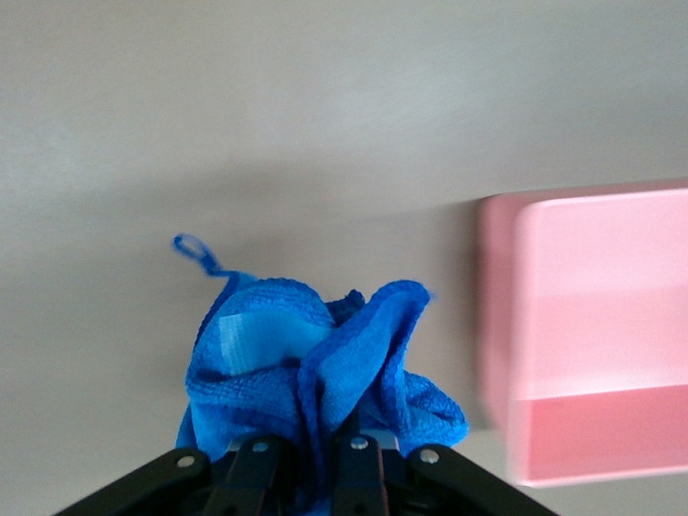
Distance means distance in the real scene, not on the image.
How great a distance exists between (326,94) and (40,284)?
302 millimetres

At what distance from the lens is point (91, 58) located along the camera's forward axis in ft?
1.05

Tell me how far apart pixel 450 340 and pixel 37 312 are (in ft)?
1.26

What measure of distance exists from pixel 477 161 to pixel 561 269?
13.2cm

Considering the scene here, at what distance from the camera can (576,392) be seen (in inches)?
16.96

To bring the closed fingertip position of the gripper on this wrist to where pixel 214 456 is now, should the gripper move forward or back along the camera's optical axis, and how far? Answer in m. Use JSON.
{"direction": "back", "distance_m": 0.021}

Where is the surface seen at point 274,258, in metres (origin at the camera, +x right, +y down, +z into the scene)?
(-0.064, -0.001, 0.372)

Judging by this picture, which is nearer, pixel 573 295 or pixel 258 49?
pixel 258 49

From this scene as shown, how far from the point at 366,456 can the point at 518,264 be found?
22.8 centimetres

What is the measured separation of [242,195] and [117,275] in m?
0.14

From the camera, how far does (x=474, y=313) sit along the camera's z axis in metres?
0.40

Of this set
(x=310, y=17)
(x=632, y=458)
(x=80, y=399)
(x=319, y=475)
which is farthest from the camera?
(x=80, y=399)

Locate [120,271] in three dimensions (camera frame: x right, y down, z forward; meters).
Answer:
(-0.201, 0.010, 0.368)

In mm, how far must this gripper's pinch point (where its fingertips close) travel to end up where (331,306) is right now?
43

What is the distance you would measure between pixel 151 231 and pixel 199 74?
5.40 inches

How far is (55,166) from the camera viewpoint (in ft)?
1.12

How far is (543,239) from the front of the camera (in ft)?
1.24

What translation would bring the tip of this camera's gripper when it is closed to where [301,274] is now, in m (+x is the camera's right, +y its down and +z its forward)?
(-0.030, -0.046, 0.214)

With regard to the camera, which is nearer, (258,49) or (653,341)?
(258,49)

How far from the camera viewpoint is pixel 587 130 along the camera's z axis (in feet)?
1.16

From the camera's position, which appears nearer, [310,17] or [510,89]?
[310,17]

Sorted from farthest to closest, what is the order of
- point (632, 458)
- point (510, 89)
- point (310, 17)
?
1. point (632, 458)
2. point (510, 89)
3. point (310, 17)

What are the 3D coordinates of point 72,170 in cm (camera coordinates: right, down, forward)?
(-22.8, -7.4, 34.2)

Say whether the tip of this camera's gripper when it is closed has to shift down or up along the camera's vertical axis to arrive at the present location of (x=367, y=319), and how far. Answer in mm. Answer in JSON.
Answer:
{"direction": "up", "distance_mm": 38}

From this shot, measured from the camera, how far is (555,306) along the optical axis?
1.304ft

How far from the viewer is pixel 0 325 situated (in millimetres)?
377

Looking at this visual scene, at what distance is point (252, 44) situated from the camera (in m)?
0.32
